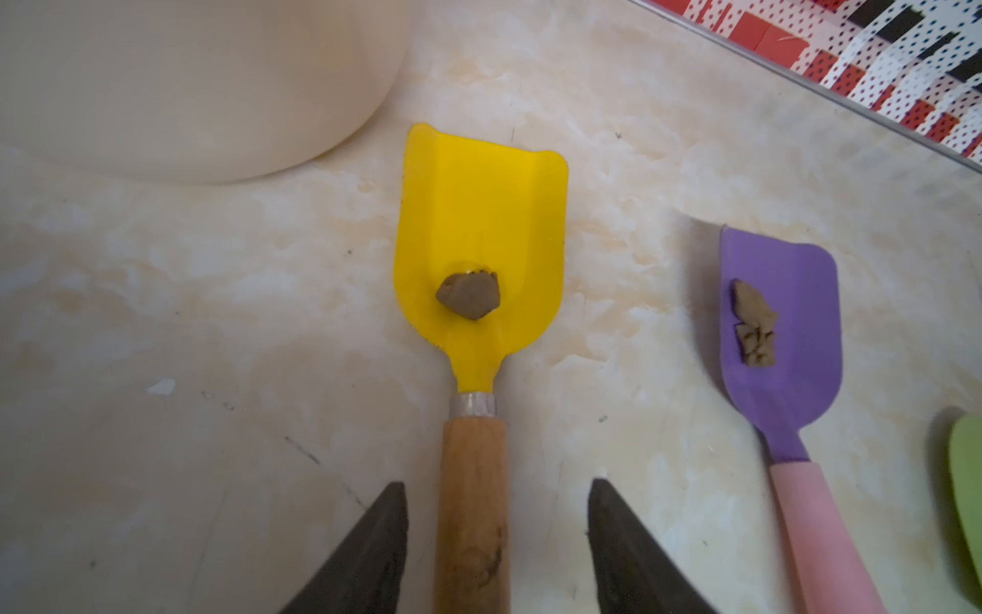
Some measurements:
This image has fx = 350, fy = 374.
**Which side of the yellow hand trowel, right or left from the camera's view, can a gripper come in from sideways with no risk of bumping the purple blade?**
Left

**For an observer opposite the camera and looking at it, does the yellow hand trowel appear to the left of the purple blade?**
No

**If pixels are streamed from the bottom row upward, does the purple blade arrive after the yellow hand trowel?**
No

